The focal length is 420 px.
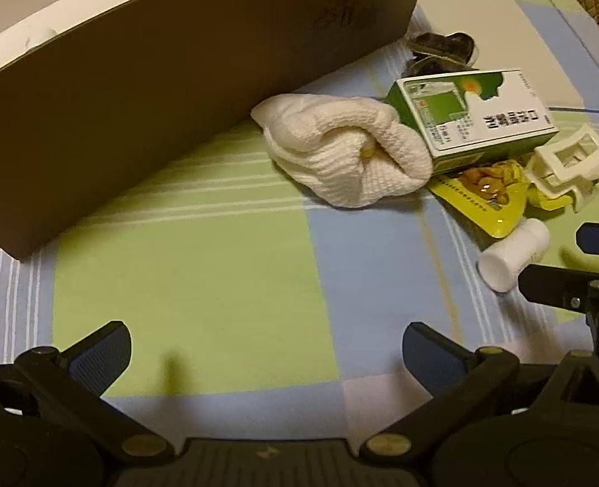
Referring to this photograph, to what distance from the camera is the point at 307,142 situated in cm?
21.0

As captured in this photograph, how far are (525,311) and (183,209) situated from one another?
0.215 metres

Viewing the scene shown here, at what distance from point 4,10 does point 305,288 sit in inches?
14.19

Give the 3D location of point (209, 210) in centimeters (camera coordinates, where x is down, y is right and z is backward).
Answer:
(-1.9, -5.1, -23.6)

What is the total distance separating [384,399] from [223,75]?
19.2 centimetres

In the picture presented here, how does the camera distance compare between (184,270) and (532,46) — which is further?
(532,46)

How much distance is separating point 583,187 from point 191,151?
281 mm

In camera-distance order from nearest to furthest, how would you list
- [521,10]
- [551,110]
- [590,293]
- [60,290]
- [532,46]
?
[590,293], [60,290], [551,110], [532,46], [521,10]

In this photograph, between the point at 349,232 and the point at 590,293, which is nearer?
the point at 590,293

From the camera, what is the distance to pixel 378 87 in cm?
29.1

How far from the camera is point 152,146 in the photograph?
22.0cm

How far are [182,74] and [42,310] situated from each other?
148 mm

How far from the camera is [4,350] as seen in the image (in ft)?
0.604

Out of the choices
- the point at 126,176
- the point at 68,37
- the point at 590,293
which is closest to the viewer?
the point at 68,37

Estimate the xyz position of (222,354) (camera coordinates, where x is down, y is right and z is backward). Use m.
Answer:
(0.056, -0.038, -0.202)

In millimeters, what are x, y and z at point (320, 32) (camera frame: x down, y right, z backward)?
(-132, 15, -240)

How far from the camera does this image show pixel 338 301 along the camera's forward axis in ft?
0.724

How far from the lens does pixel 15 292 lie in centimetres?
20.0

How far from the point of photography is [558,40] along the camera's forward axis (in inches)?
14.30

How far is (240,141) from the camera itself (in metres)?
0.259

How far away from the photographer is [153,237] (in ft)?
0.738

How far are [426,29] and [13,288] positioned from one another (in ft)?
1.248

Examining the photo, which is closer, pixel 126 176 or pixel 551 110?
pixel 126 176
